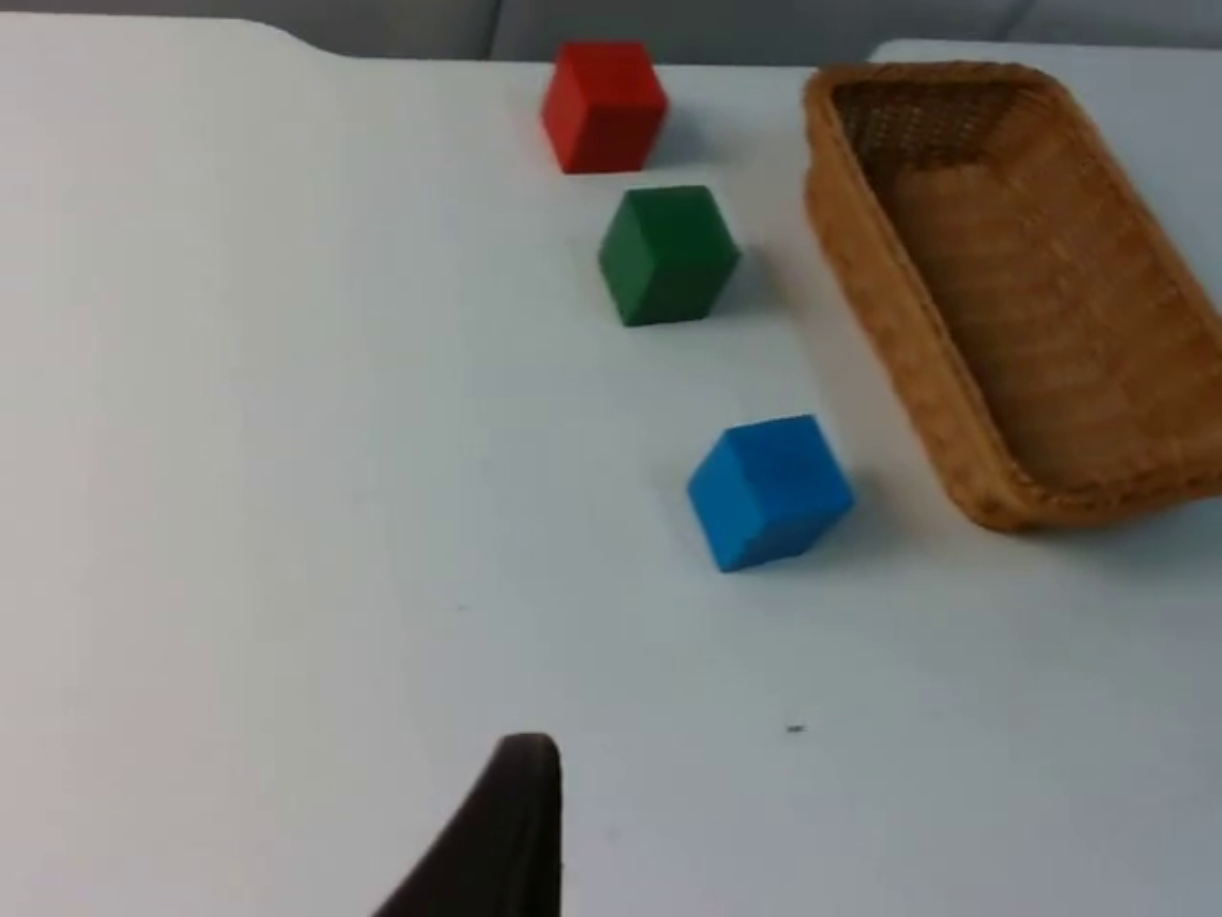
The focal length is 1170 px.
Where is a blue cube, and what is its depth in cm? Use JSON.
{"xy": [768, 490], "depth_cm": 51.6}
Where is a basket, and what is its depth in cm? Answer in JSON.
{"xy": [1012, 268], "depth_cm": 72.1}
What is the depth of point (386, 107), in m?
0.652
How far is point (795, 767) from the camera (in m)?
0.506
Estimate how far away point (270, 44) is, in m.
0.654
